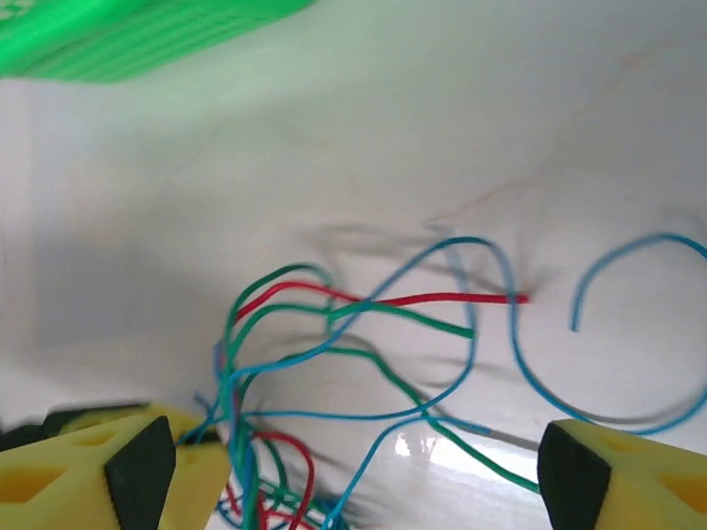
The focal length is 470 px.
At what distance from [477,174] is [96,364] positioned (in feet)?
0.990

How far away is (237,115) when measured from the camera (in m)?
0.243

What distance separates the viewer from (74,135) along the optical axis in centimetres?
34.2

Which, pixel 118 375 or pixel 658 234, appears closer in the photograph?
pixel 658 234

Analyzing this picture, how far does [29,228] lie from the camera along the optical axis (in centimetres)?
39.4

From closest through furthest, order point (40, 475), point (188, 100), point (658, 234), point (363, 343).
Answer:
1. point (40, 475)
2. point (658, 234)
3. point (363, 343)
4. point (188, 100)

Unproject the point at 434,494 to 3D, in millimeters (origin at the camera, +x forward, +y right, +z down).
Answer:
(187, 32, 92)

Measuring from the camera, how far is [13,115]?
40.1cm

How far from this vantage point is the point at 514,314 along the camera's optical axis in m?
0.167

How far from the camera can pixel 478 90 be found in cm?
17.1

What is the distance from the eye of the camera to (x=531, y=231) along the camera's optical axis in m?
0.163

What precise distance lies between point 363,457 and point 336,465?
0.65 inches

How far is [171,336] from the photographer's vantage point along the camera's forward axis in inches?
11.18

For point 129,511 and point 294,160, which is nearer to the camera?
point 129,511

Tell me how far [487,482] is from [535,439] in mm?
27

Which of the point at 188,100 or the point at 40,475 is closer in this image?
the point at 40,475

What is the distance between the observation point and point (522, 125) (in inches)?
6.41

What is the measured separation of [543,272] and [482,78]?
0.238 feet

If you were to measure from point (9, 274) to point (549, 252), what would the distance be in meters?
0.462

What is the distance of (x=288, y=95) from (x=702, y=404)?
0.198m

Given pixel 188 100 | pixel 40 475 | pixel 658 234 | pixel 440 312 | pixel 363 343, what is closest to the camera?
pixel 40 475

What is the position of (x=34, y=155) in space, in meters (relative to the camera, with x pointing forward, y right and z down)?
(0.382, -0.261, -0.089)

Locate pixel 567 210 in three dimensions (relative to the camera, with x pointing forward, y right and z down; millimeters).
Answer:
(156, 70, -18)
